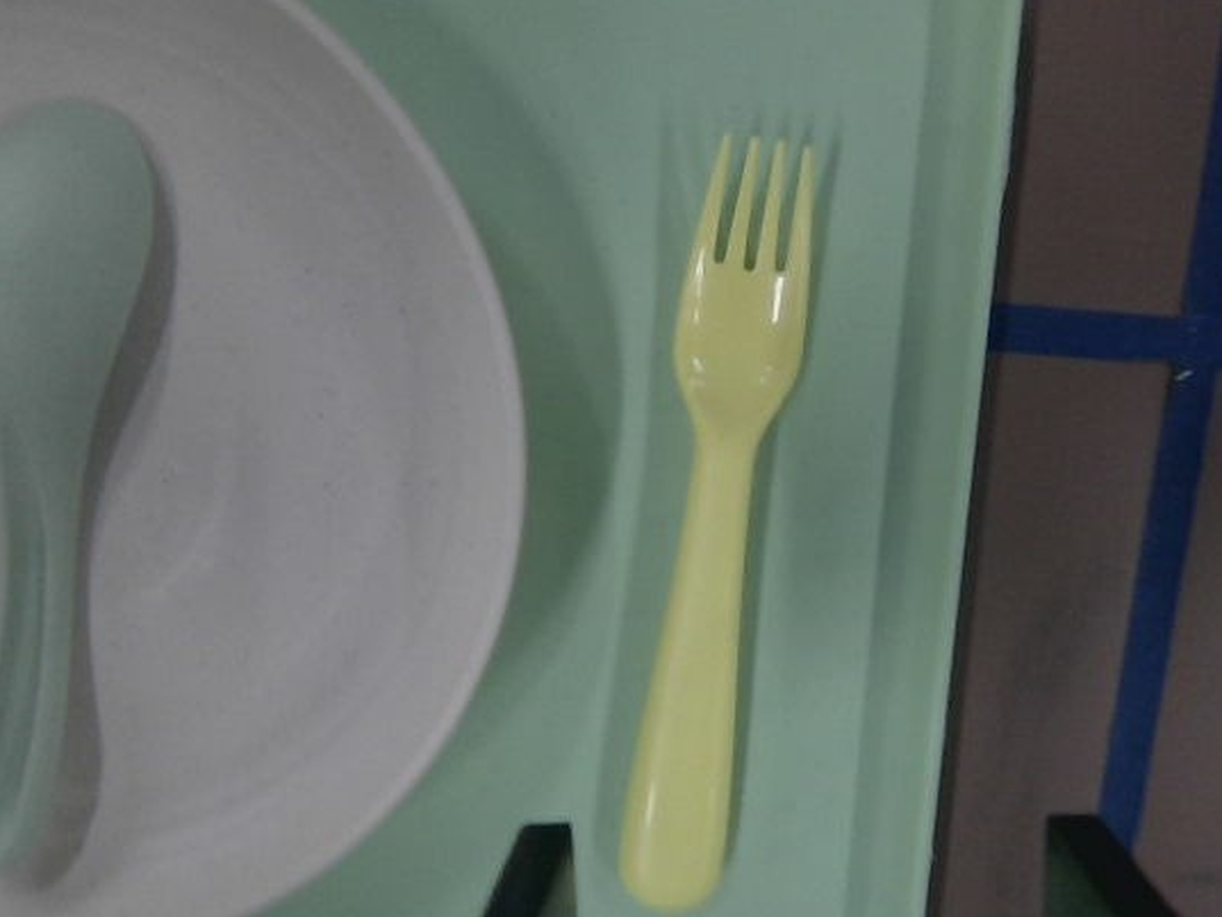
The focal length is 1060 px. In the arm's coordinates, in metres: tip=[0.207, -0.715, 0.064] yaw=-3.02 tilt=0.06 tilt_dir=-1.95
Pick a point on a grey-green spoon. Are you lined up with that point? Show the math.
Grey-green spoon: pixel (73, 176)
Where the gripper would land: (780, 743)
Offset right in the picture ~ -0.133 m
Offset up in the picture ~ 0.118 m
Picture right, in the arm's axes = (cos(yaw), sin(yaw)) = (cos(-3.02), sin(-3.02)) = (-0.993, -0.121)
Picture up, in the arm's axes = (-sin(yaw), cos(yaw)) = (0.121, -0.993)
Move = offset right * picture right + offset up * picture up = -0.133 * (-0.993, -0.121) + 0.118 * (0.121, -0.993) = (0.146, -0.101) m
Target = tip + move = (0.207, -0.715) + (0.146, -0.101) = (0.353, -0.816) m
Length of the move = sqrt(0.146**2 + (-0.101)**2) = 0.178 m
Lined up (within 0.02 m)? 0.178 >= 0.02, so no
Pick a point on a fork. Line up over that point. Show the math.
Fork: pixel (747, 283)
Where the gripper would land: (780, 743)
Offset right in the picture ~ -0.005 m
Offset up in the picture ~ 0.095 m
Picture right, in the arm's axes = (cos(yaw), sin(yaw)) = (cos(-3.02), sin(-3.02)) = (-0.993, -0.121)
Picture up, in the arm's axes = (-sin(yaw), cos(yaw)) = (0.121, -0.993)
Move = offset right * picture right + offset up * picture up = -0.005 * (-0.993, -0.121) + 0.095 * (0.121, -0.993) = (0.016, -0.094) m
Target = tip + move = (0.207, -0.715) + (0.016, -0.094) = (0.223, -0.809) m
Length of the move = sqrt(0.016**2 + (-0.094)**2) = 0.095 m
Lined up before moving (within 0.02 m)? 0.095 >= 0.02, so no
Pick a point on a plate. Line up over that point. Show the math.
Plate: pixel (306, 510)
Where the gripper would land: (780, 743)
Offset right in the picture ~ -0.096 m
Offset up in the picture ~ 0.052 m
Picture right, in the arm's axes = (cos(yaw), sin(yaw)) = (cos(-3.02), sin(-3.02)) = (-0.993, -0.121)
Picture up, in the arm's axes = (-sin(yaw), cos(yaw)) = (0.121, -0.993)
Move = offset right * picture right + offset up * picture up = -0.096 * (-0.993, -0.121) + 0.052 * (0.121, -0.993) = (0.102, -0.040) m
Target = tip + move = (0.207, -0.715) + (0.102, -0.040) = (0.309, -0.755) m
Length of the move = sqrt(0.102**2 + (-0.040)**2) = 0.110 m
Lined up before moving (within 0.02 m)? 0.110 >= 0.02, so no
